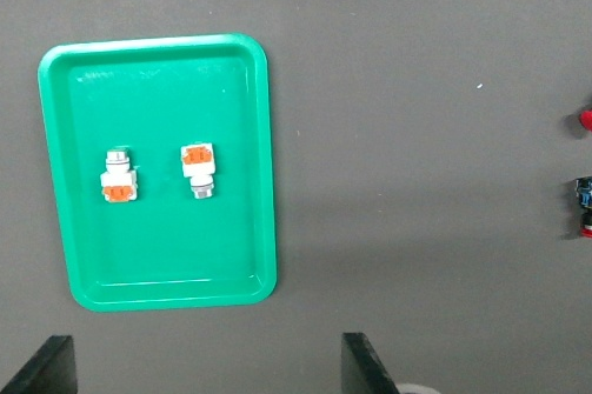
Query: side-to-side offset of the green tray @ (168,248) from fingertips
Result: Left 3.2 inches.
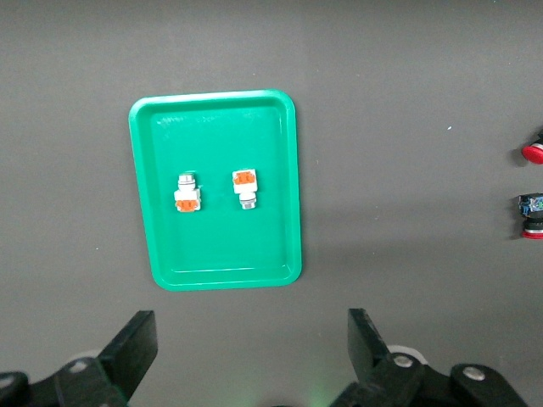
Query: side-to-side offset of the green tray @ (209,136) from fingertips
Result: Left 3.8 inches.
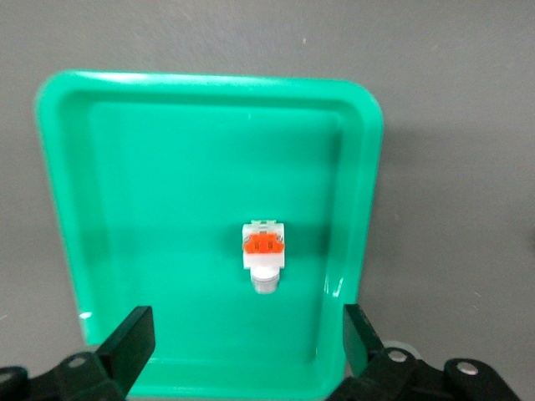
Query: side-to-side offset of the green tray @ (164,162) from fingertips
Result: Left 3.2 inches.
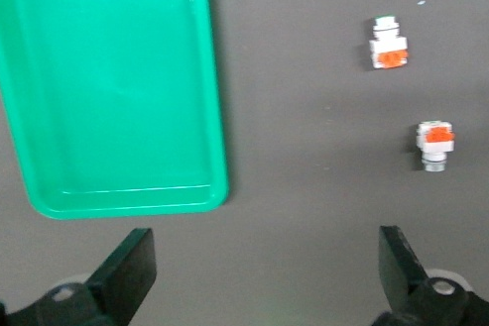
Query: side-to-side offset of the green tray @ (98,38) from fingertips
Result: Left 9.2 inches.
